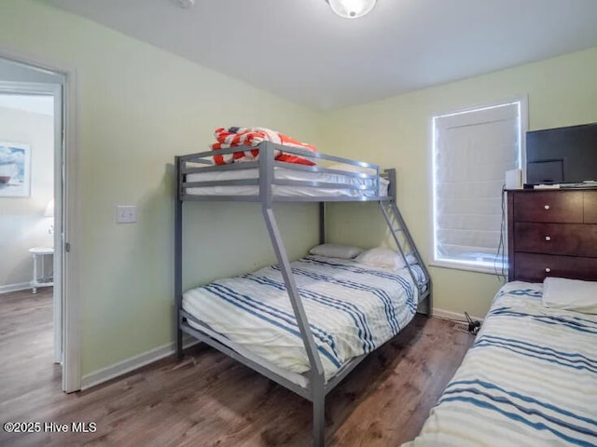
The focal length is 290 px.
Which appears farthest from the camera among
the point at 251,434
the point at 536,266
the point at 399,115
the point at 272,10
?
the point at 399,115

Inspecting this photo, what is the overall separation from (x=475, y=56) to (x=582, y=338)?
2088mm

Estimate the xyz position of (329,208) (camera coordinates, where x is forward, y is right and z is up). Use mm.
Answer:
(3670, 402, 198)

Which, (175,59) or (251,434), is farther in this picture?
(175,59)

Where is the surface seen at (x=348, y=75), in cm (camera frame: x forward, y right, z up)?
(260, 45, 135)

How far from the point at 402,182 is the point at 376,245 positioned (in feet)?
2.47

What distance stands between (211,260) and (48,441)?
1397 mm

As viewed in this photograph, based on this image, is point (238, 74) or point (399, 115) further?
point (399, 115)

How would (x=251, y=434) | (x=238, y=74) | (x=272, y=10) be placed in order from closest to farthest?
(x=251, y=434) → (x=272, y=10) → (x=238, y=74)

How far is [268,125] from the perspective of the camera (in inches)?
117

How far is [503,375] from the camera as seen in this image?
97 cm

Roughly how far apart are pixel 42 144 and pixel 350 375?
16.0 ft

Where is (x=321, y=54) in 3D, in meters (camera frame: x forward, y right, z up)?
(2.22, 0.18, 1.32)

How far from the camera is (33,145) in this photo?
153 inches

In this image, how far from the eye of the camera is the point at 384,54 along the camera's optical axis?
2217mm

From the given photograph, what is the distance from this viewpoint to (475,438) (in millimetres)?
710

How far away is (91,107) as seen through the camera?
5.97ft

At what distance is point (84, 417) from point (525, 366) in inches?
83.6

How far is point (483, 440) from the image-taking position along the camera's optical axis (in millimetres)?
700

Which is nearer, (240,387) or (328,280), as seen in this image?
(240,387)

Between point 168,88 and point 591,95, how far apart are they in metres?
3.23

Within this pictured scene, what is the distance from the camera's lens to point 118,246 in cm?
196

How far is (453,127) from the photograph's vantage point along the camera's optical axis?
278 cm
